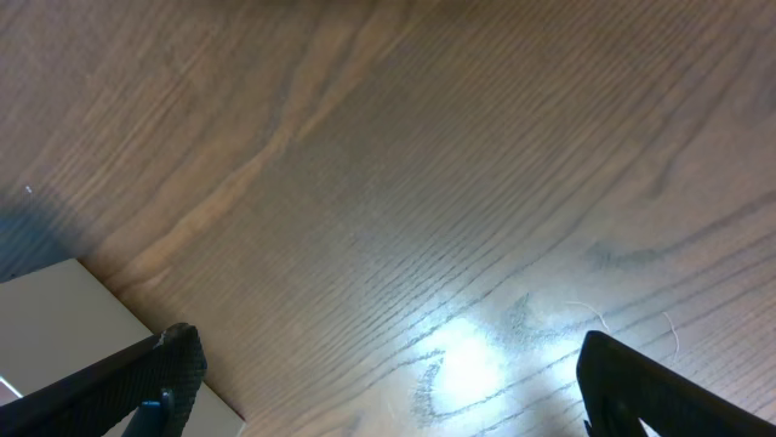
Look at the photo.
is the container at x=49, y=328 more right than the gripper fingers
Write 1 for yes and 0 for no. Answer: 0
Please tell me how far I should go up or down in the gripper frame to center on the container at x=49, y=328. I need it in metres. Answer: 0.101 m down.
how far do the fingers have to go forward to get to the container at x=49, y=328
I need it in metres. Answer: 0.128 m.
